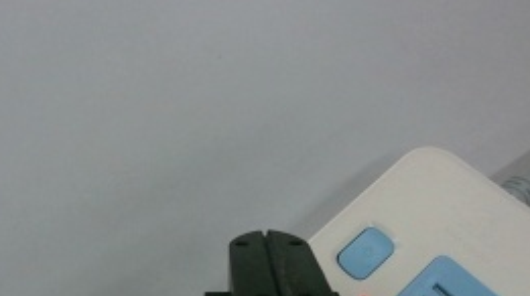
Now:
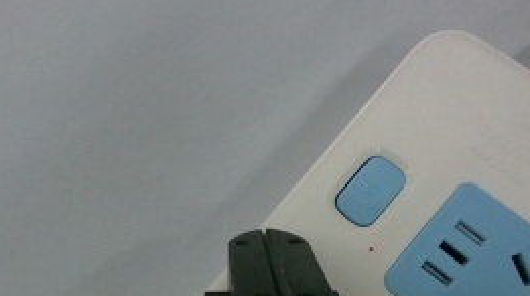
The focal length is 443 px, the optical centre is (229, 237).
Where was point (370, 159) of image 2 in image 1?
[366, 229]
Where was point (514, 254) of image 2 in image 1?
out of view
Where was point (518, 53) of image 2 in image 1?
[488, 177]
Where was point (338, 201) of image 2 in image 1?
[339, 258]
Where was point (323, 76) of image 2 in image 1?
[334, 175]
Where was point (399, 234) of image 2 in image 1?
[387, 288]
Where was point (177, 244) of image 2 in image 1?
[197, 291]
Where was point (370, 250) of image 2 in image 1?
out of view
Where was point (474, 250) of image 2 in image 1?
out of view
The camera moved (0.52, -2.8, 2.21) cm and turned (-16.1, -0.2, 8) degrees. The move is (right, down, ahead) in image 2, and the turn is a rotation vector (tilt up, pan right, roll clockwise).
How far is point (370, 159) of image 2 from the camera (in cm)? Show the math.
Match in image 1: (366, 229)
Lens distortion: small
Corrected for the turn = (366, 229) rotated by (16.1, 0.2, -8) degrees = (363, 80)
Shift in y = 80 - 159 = -79 px
Pixels from centre = 80 - 237 = -157 px
Depth = (focal length * move down - pixels from centre * move ahead) / shift = (443 * (-2.8) - (-157) * 2.21) / (-79) = (-1240.4 - (-346.97)) / (-79) = -893.43 / (-79) = 11.3 cm
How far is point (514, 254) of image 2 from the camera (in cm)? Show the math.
Match in image 1: out of view, so can't triangulate
Depth ~ 10.5 cm
